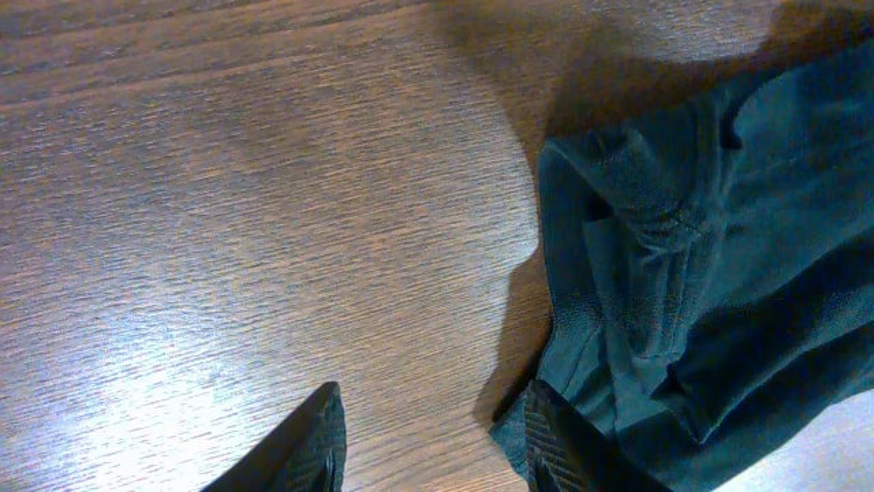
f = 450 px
The camera is separated from the fabric seen at column 747, row 289 by 6.0 in.
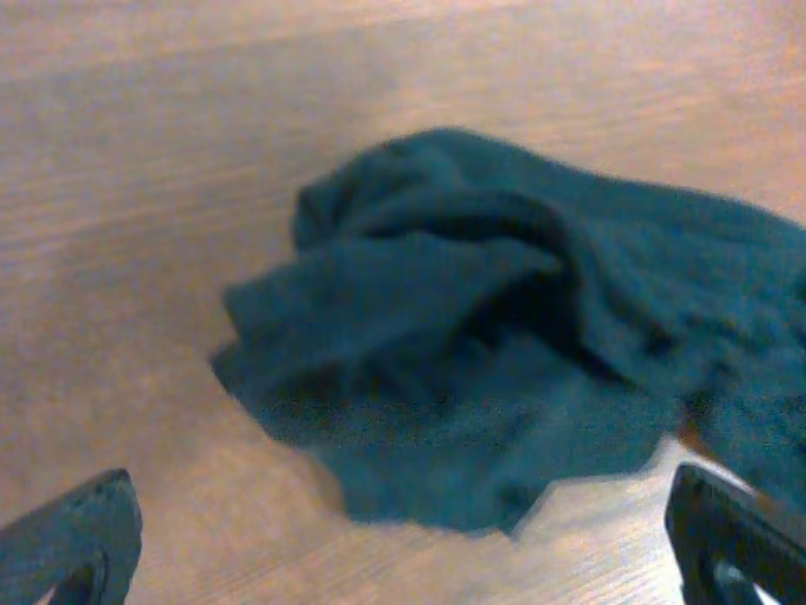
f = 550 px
The camera is separated from the black fabric seen at column 528, row 310 by 8.5 in.
